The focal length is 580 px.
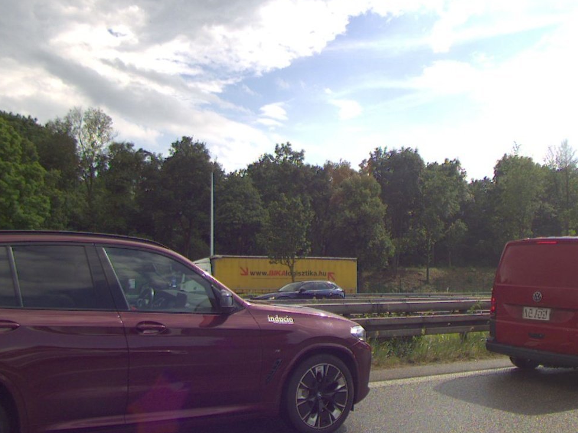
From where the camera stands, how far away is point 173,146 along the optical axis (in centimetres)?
6570

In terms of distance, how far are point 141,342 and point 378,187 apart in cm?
6977

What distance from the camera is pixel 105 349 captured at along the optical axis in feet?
13.2

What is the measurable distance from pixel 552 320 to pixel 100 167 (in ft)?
196

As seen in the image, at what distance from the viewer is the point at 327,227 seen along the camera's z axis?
63774 millimetres

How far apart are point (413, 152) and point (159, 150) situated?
30.5 m

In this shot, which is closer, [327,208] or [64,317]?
[64,317]

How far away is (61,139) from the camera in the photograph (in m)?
59.8

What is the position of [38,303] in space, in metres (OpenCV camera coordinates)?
(-1.81, 0.60, 4.13)

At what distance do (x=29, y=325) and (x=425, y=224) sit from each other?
7023 cm

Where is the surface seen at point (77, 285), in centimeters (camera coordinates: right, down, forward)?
(-158, 50, 430)

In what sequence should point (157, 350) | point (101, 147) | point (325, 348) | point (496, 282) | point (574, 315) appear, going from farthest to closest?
1. point (101, 147)
2. point (496, 282)
3. point (574, 315)
4. point (325, 348)
5. point (157, 350)

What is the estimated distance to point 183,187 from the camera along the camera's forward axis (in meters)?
63.2

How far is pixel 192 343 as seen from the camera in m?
4.40

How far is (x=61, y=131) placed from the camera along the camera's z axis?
59460 mm

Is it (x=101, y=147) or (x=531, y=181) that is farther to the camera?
(x=531, y=181)

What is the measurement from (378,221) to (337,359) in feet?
192

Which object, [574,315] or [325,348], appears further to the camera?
[574,315]

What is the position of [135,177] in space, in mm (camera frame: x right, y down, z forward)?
(-17456, -4207, 66235)

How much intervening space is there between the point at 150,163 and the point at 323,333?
61.3 m

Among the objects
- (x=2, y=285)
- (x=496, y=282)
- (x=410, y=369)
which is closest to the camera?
(x=2, y=285)

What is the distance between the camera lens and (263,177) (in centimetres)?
6860

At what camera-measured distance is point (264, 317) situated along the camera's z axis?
15.6 ft
